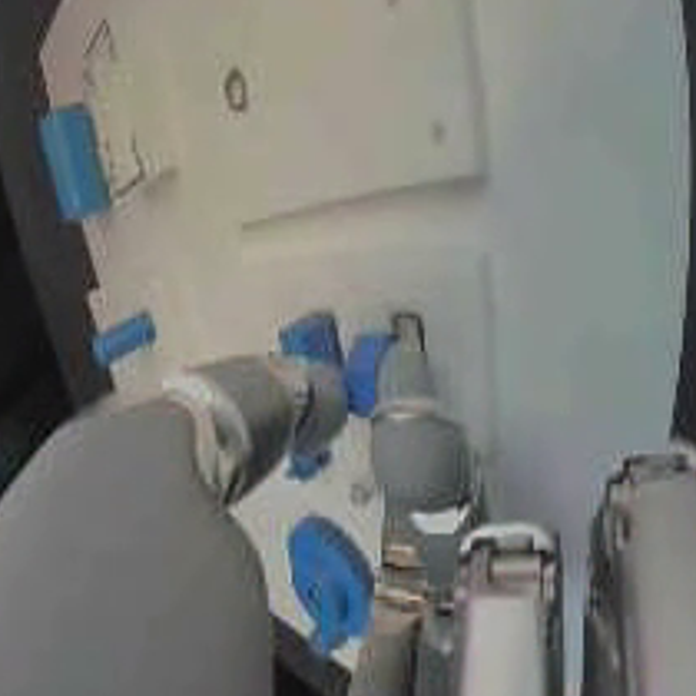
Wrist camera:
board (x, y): (522, 87)
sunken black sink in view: false
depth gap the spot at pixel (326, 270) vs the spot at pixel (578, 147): 6.1 centimeters
